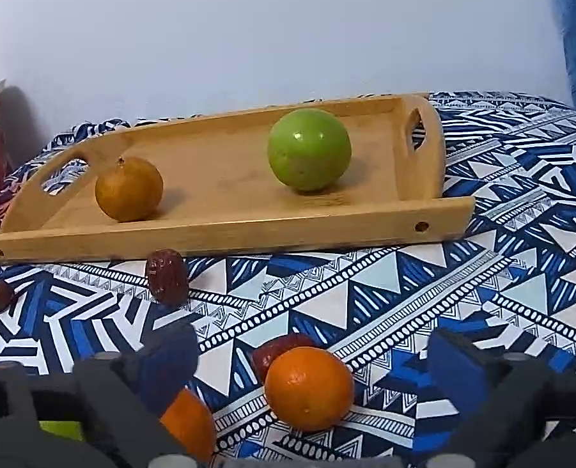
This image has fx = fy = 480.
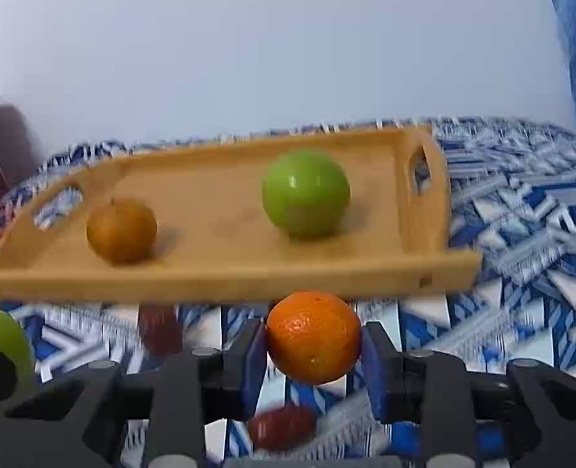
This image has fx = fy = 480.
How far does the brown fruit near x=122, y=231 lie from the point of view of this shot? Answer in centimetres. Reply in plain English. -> Around 31.7 cm.
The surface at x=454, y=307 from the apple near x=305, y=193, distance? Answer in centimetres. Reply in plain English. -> About 11.6 cm, straight-line.
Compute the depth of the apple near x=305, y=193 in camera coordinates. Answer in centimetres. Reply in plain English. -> That's 30.3 cm.
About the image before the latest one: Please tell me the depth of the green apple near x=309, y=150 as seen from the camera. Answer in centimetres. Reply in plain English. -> 31.5 cm or so.
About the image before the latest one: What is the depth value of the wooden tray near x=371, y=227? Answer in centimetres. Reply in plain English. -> The camera is 27.4 cm from the wooden tray near x=371, y=227.
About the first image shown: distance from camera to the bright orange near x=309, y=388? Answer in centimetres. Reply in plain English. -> Somewhere near 17.6 cm.
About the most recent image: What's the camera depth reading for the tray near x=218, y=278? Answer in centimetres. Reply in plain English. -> Maybe 27.6 cm.
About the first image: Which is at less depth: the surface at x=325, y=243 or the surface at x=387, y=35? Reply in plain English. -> The surface at x=325, y=243 is nearer.
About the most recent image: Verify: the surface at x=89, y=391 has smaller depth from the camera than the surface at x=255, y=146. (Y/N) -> Y
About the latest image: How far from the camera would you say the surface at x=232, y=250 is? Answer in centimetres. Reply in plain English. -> Roughly 33.5 cm from the viewpoint.
